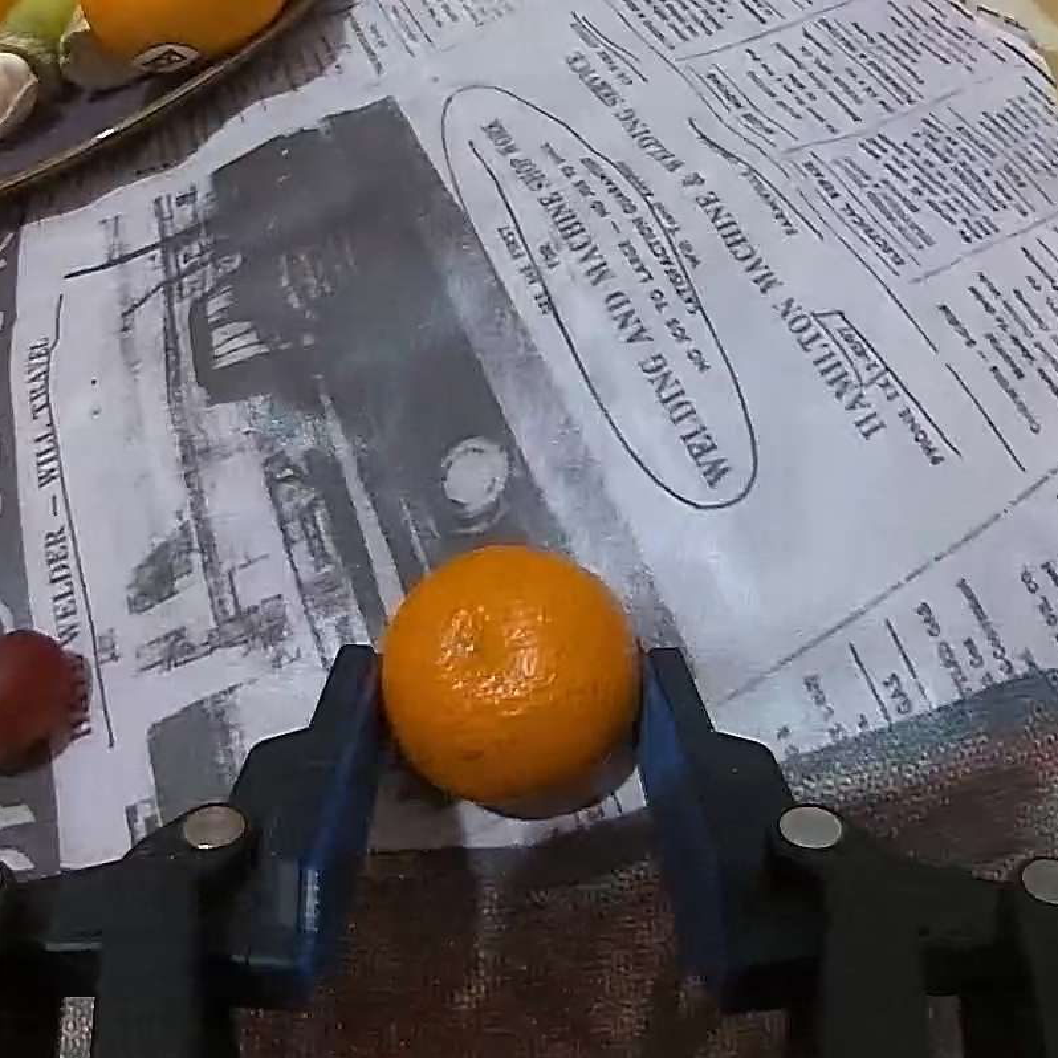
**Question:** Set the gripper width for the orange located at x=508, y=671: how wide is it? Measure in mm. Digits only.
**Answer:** 35

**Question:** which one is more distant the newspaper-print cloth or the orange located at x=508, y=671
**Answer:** newspaper-print cloth

